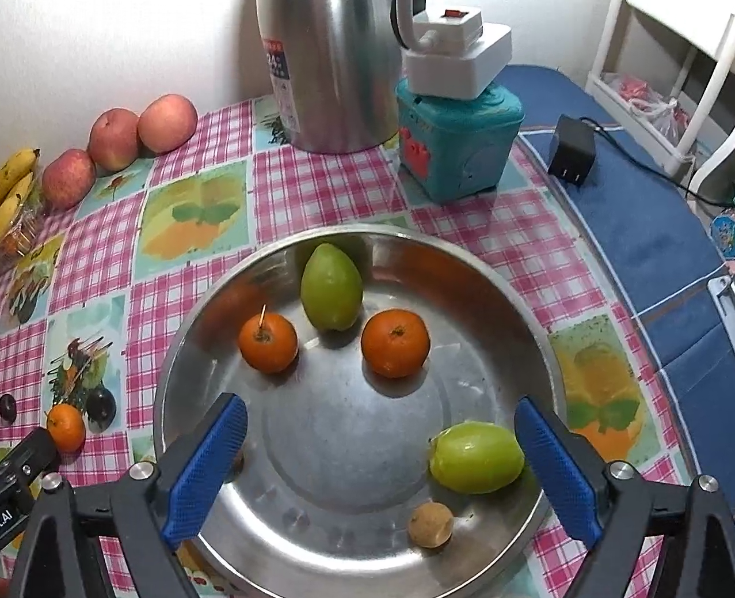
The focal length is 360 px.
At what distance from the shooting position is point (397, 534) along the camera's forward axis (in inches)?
6.61

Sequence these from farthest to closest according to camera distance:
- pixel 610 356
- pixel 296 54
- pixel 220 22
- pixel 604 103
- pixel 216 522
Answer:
1. pixel 604 103
2. pixel 220 22
3. pixel 296 54
4. pixel 610 356
5. pixel 216 522

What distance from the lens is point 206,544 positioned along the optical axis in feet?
0.46

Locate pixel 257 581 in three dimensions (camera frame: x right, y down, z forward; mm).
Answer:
(-58, 145, 133)

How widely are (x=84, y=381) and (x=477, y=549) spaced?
31.1 cm

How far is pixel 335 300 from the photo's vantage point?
206 mm

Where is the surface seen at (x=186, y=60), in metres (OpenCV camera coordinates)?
(-0.223, -0.288, 0.315)

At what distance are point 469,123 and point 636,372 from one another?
0.697 feet

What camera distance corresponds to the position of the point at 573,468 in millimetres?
69

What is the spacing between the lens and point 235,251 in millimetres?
267

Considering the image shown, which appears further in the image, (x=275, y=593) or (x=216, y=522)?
(x=216, y=522)

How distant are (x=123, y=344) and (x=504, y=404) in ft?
0.93

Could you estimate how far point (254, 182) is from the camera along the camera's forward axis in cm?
30.1

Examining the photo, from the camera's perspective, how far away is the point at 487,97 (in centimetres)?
20.9

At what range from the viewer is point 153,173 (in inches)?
12.97

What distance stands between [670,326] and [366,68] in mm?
333

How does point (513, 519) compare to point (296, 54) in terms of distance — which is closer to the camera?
point (513, 519)

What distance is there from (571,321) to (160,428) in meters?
0.28

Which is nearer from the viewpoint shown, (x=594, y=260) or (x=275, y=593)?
(x=275, y=593)

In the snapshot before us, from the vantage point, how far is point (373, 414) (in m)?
0.20

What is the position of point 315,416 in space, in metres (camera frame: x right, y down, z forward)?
(-0.032, 0.071, 0.205)

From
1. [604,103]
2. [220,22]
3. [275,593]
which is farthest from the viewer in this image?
[604,103]

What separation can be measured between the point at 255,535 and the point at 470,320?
0.19m
